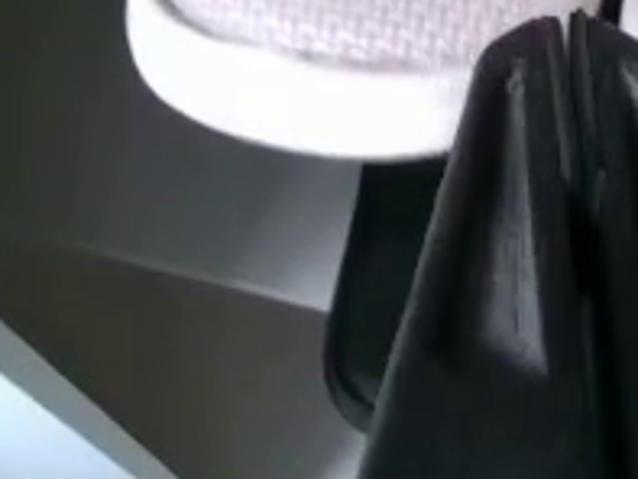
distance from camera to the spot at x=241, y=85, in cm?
15.7 cm

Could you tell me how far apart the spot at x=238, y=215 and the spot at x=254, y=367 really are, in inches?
9.3 in

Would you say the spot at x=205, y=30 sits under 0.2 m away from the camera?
yes

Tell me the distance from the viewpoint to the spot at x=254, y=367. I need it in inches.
25.8 in

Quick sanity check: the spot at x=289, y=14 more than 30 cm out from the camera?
no

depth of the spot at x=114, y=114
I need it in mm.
466 mm

